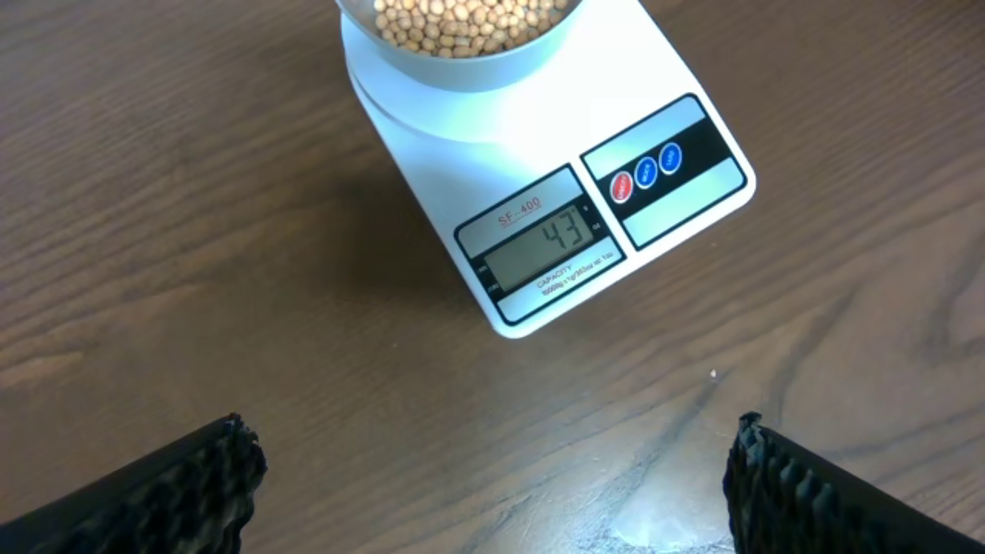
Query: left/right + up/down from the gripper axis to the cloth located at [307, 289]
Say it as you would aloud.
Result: not in frame
